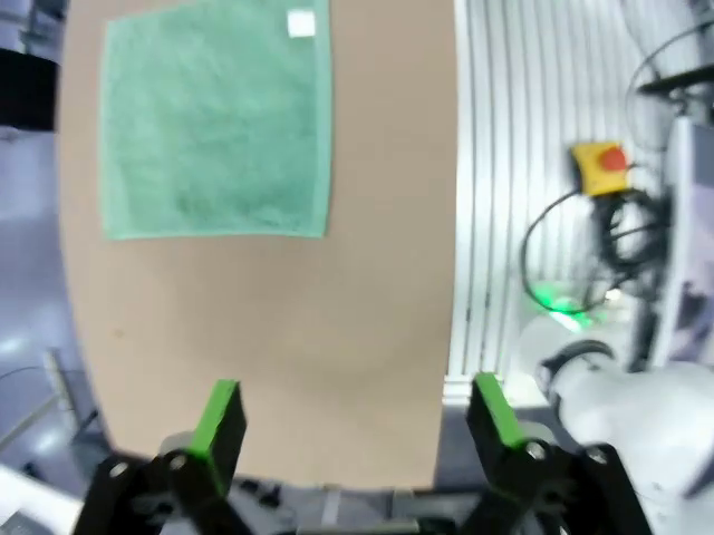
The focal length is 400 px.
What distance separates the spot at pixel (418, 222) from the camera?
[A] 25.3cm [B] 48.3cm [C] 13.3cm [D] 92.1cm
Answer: [B] 48.3cm
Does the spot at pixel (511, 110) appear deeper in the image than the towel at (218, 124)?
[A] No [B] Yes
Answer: [B] Yes
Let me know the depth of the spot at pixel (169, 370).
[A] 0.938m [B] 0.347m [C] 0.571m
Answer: [C] 0.571m
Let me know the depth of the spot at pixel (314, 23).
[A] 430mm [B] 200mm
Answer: [A] 430mm
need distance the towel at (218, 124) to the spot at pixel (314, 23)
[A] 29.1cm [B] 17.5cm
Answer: [B] 17.5cm
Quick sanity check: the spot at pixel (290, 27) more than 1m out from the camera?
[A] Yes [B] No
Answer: [B] No
